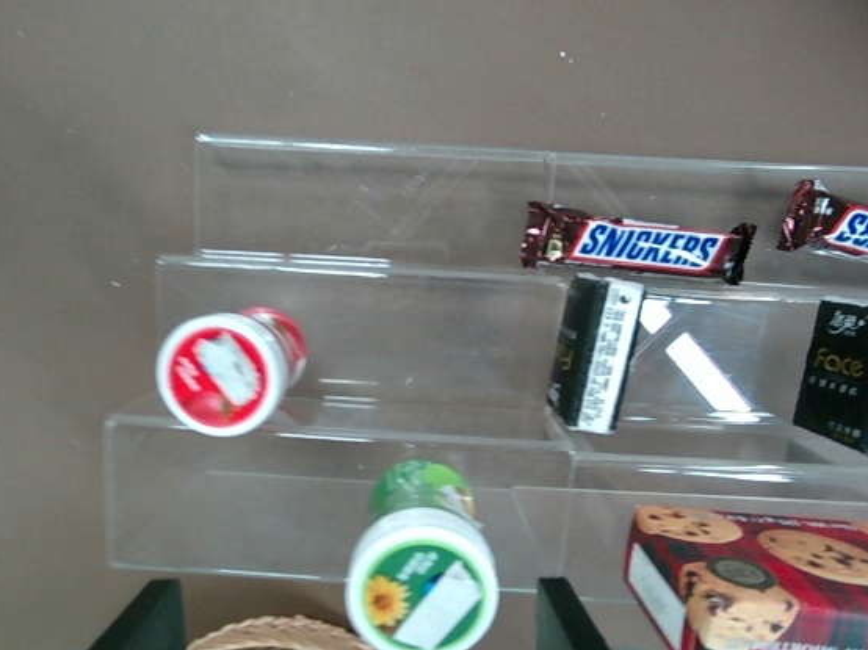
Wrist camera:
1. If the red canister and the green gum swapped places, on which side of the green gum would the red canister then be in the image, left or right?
right
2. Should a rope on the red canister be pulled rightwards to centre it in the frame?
yes
